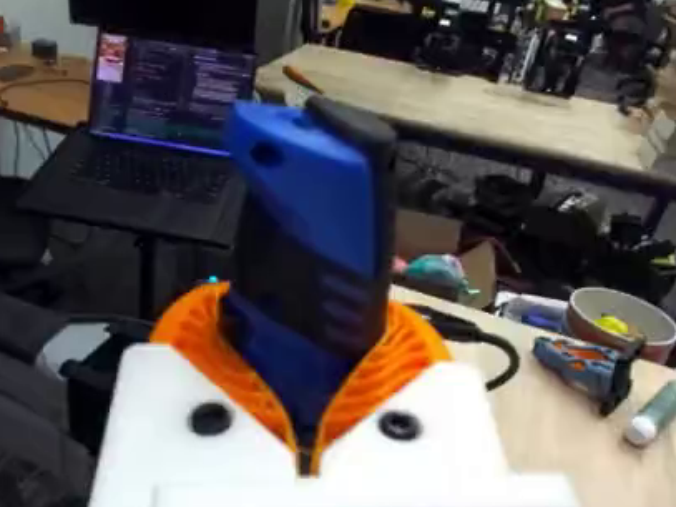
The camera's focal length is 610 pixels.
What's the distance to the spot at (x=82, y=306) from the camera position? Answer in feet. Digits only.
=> 6.8
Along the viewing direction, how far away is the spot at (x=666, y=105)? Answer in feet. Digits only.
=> 7.4
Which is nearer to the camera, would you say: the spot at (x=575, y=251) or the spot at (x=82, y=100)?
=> spot at (x=82, y=100)
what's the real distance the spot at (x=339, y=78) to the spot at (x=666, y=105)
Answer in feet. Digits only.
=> 3.9
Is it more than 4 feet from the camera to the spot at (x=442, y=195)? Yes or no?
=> yes
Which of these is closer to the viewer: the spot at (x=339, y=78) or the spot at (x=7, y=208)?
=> spot at (x=7, y=208)
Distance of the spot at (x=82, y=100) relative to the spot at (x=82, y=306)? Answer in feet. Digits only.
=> 2.4
